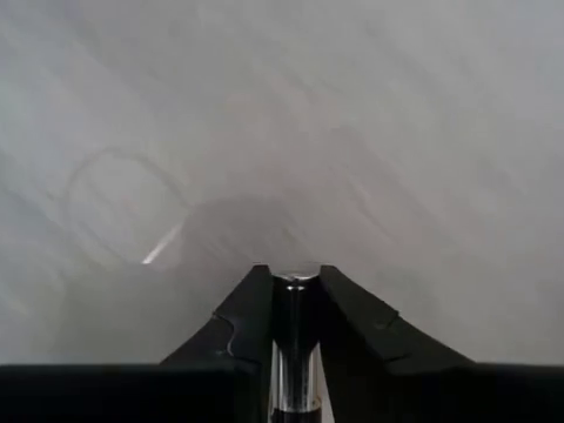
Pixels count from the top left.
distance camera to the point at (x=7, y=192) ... 10.6 centimeters
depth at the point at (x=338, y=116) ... 11.7 centimeters
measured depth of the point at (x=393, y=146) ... 11.8 centimeters
